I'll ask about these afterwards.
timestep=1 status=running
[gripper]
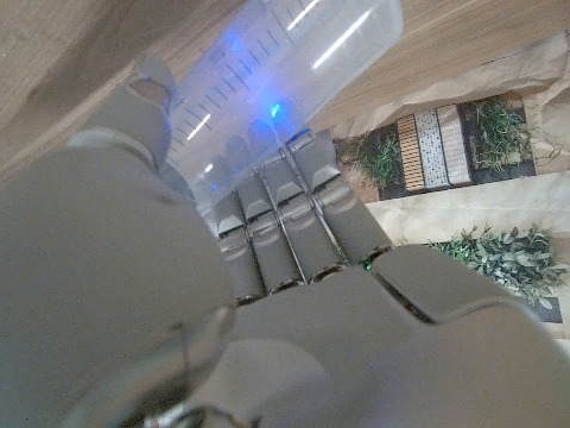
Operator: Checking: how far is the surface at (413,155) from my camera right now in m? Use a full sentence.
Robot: From the lens, the surface at (413,155) is about 0.443 m away.
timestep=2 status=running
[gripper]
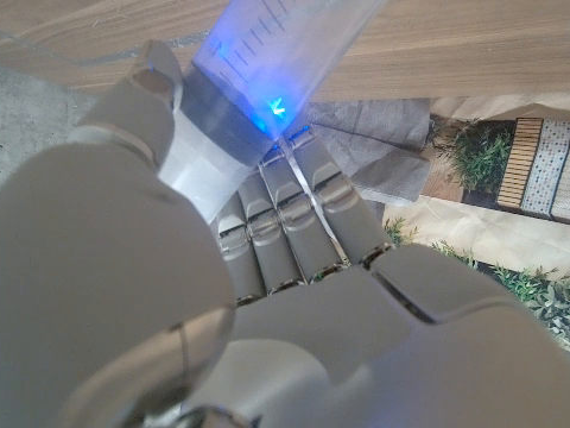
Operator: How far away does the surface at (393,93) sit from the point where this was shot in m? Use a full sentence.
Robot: Measured from the camera, the surface at (393,93) is 0.446 m away.
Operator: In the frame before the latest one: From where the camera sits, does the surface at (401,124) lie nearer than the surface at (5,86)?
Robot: No
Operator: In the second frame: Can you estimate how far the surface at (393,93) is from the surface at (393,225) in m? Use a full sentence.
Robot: A string stretched from the surface at (393,225) to the surface at (393,93) would measure 0.201 m.
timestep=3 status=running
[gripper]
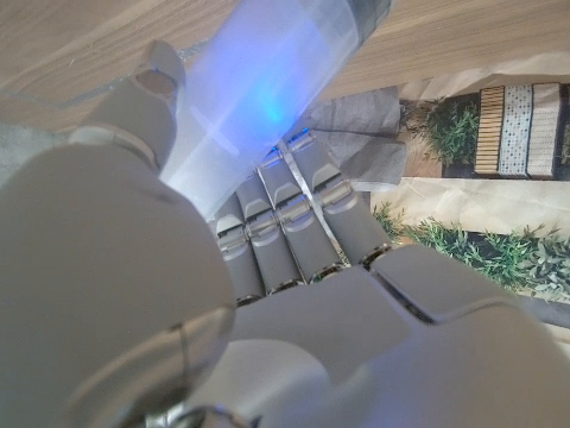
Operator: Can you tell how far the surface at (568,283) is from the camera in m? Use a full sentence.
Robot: From where the picture was taken, the surface at (568,283) is about 0.373 m away.
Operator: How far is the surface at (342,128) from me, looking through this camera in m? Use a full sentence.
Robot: The scene depth at the surface at (342,128) is 0.524 m.
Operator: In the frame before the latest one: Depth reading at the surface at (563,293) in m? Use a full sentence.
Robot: The camera sees the surface at (563,293) at a depth of 0.371 m.
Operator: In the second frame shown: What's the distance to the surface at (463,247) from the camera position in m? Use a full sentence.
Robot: The depth of the surface at (463,247) is 0.413 m.
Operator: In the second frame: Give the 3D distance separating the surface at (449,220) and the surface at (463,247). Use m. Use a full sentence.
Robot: The distance from the surface at (449,220) to the surface at (463,247) is 0.043 m.
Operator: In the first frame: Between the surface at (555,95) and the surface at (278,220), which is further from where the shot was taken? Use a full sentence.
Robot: Of the surface at (278,220) and the surface at (555,95), the one sitting further away is the surface at (555,95).
